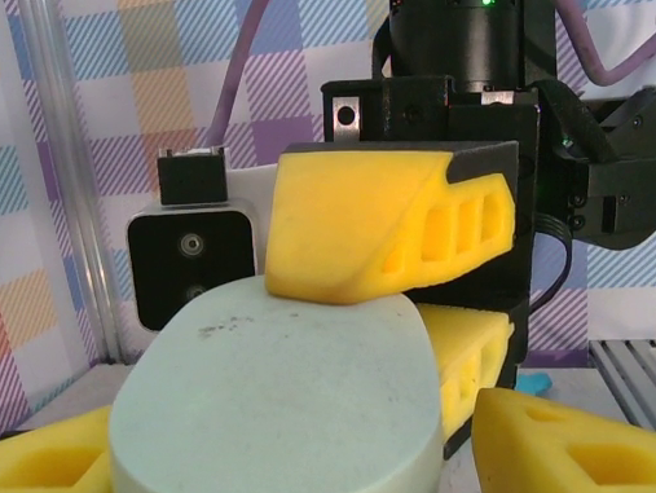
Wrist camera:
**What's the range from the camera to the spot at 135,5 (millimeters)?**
703 millimeters.

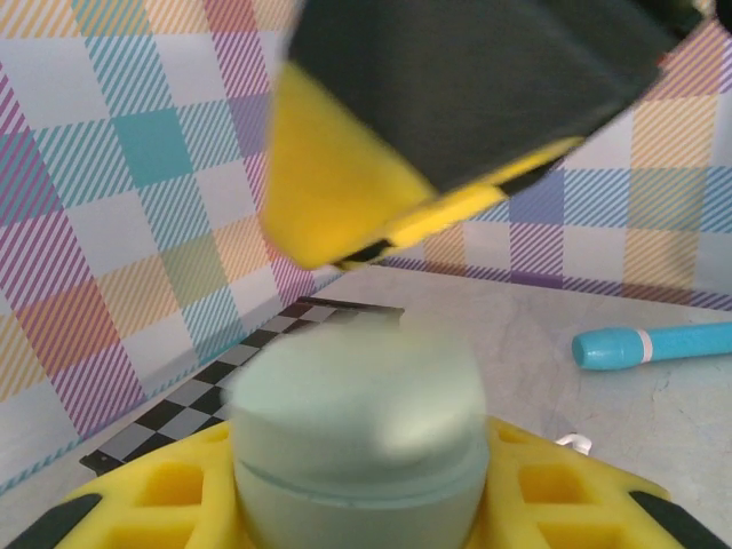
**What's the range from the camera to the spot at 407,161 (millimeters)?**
70 millimeters.

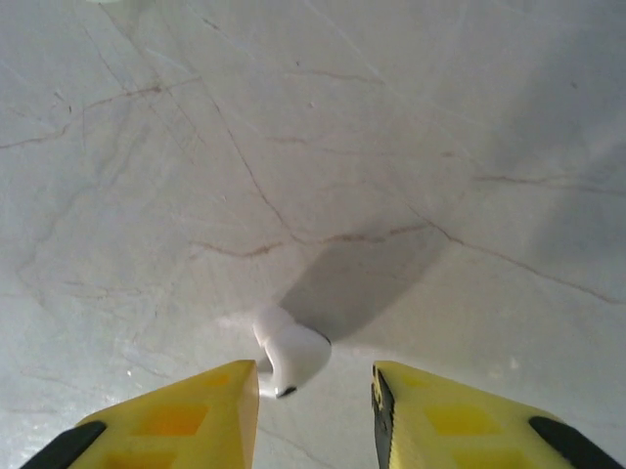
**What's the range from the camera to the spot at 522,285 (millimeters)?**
93 millimeters.

